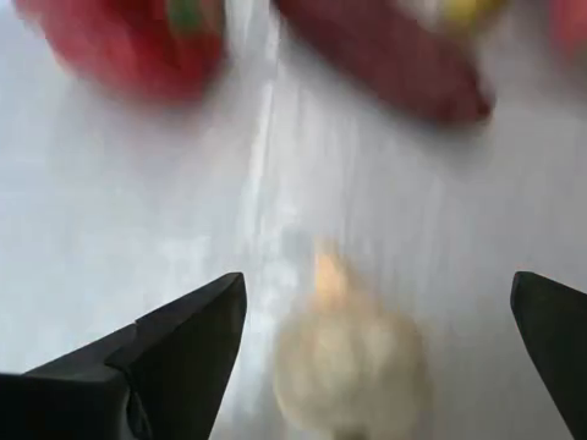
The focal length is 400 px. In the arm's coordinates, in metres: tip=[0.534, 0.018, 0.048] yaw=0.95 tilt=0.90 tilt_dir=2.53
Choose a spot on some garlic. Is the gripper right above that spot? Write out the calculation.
Garlic: pixel (345, 355)
Spot straight below the gripper: (372, 334)
Offset right in the image: about -0.010 m
Offset up in the image: about -0.007 m
Image right, in the arm's axes = (cos(yaw), sin(yaw)) = (cos(0.95), sin(0.95)) = (0.582, 0.813)
Image up, in the arm's axes = (-sin(yaw), cos(yaw)) = (-0.813, 0.582)
Move = offset right * image right + offset up * image up = -0.010 * (0.582, 0.813) + (-0.007) * (-0.813, 0.582) = (0.000, -0.012) m
Goal = tip + move = (0.534, 0.018) + (0.000, -0.012) = (0.534, 0.006) m
Length of the move = sqrt(0.000^2 + (-0.012)^2) = 0.012 m
Lined up (within 0.02 m)? 0.012 < 0.02, so yes
